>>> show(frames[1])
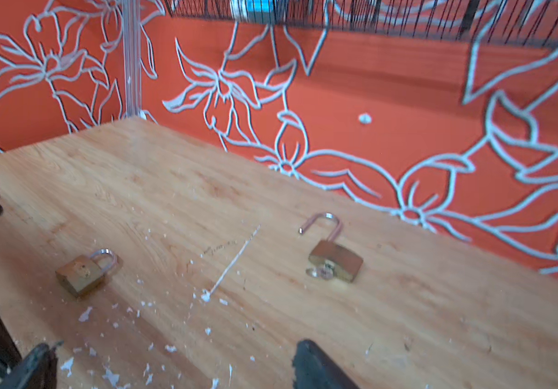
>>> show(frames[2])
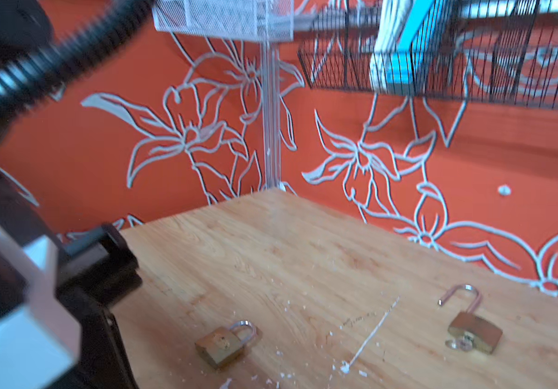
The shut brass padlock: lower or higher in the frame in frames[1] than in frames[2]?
higher

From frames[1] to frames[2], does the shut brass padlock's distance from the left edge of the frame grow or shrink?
grow

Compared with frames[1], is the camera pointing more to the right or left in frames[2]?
left

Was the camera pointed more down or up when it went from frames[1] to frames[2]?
up

